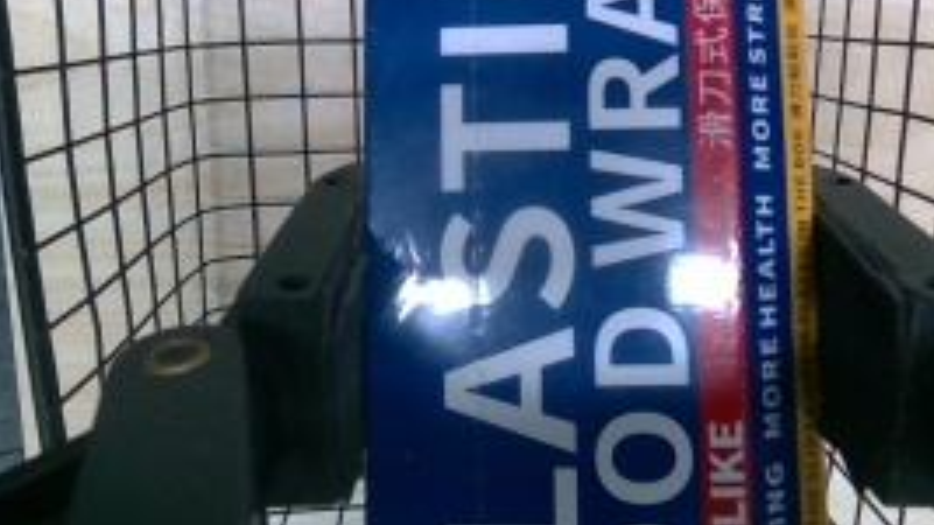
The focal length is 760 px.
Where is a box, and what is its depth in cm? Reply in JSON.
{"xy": [599, 449], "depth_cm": 7.6}
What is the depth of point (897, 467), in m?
0.07
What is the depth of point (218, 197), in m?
0.18
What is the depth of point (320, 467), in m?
0.07
